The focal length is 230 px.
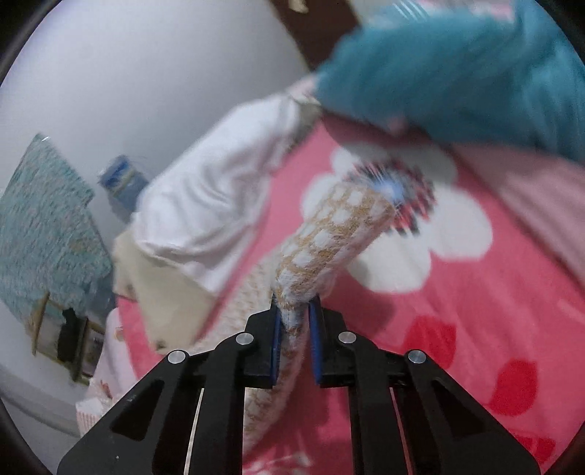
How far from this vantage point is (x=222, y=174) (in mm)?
318

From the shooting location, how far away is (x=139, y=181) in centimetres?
110.6

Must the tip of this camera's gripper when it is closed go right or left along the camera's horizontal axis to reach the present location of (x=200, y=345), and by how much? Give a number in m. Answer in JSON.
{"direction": "left", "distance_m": 0.108}

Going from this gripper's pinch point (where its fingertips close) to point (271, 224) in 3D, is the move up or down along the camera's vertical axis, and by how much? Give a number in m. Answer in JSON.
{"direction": "up", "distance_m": 0.057}

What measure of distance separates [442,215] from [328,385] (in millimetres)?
212

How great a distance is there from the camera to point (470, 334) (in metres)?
0.12

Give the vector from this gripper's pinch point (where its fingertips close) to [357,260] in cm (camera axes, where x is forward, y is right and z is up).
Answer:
(8.9, 5.7, 1.6)

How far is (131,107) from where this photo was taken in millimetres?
983

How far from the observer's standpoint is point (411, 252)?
195 millimetres

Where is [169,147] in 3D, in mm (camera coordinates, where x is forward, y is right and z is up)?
(1257, -881, 636)

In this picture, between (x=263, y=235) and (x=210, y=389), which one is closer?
(x=210, y=389)

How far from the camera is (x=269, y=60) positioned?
5.175 ft

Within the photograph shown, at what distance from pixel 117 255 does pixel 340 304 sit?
422mm

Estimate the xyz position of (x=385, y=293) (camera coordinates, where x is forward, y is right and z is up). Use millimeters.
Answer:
(182, 76, -47)

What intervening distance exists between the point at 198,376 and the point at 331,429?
0.437ft

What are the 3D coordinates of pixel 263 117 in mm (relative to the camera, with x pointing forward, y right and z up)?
(401, -70, 246)

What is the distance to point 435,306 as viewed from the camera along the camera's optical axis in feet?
0.50

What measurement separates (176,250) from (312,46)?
8.020 ft

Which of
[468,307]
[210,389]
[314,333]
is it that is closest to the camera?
[210,389]

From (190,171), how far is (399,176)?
32.4 cm

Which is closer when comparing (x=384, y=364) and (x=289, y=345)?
(x=384, y=364)

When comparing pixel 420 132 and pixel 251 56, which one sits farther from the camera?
pixel 251 56

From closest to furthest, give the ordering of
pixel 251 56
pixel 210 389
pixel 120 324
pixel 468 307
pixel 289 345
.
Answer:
pixel 210 389
pixel 289 345
pixel 468 307
pixel 120 324
pixel 251 56

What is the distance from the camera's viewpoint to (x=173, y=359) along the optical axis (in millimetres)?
61

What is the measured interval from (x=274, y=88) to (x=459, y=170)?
2040mm

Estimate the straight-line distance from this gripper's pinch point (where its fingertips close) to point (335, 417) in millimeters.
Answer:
105

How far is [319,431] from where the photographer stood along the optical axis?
0.422 feet
